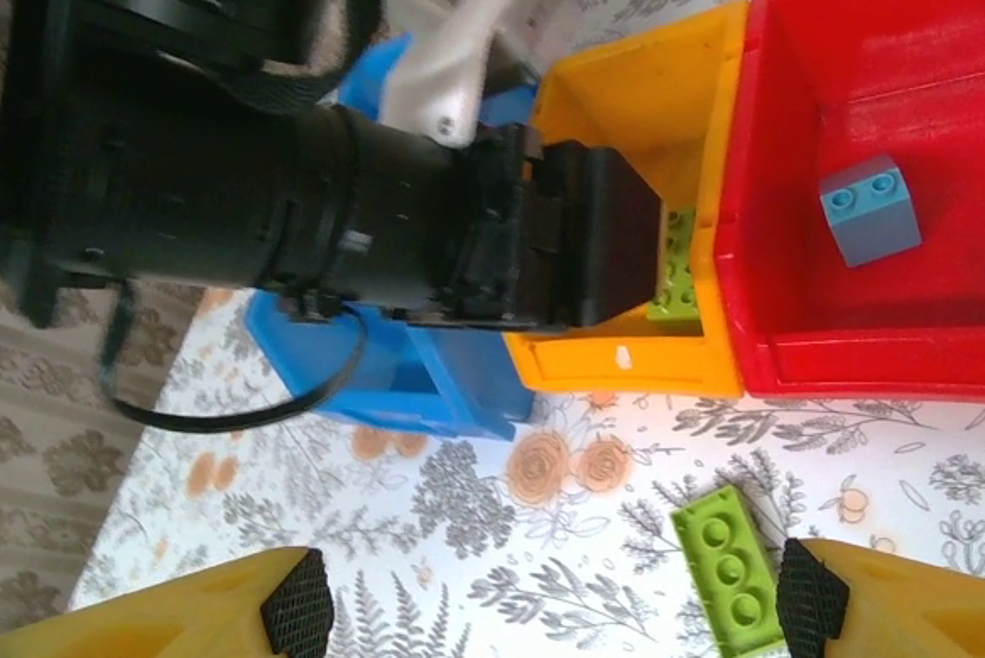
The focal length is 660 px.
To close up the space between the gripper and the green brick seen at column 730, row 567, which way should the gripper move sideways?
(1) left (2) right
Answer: 2
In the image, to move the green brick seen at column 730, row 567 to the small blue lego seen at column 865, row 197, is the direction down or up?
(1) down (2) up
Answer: 2
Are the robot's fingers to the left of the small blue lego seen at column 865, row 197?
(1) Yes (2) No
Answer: 1
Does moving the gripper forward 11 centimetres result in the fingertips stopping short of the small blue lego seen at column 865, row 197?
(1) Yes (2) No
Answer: 1
